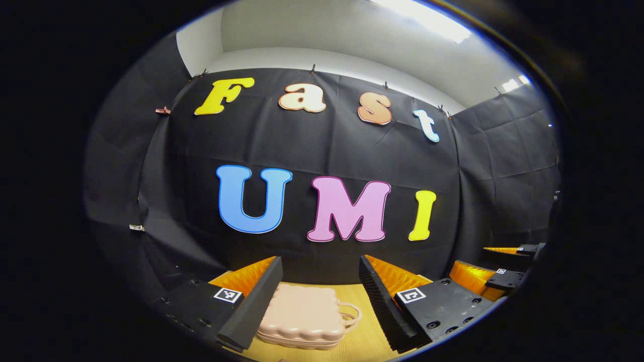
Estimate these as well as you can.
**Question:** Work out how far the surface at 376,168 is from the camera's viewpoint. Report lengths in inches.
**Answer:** That's 27.8 in.

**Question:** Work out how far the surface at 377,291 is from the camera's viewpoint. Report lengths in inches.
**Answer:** That's 3.0 in.

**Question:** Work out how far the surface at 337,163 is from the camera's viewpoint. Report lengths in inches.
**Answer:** That's 27.3 in.

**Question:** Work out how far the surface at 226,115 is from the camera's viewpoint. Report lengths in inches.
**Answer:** That's 24.7 in.

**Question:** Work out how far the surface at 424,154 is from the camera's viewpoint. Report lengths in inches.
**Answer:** That's 29.1 in.

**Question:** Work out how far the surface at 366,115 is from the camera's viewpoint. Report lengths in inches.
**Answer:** That's 29.7 in.

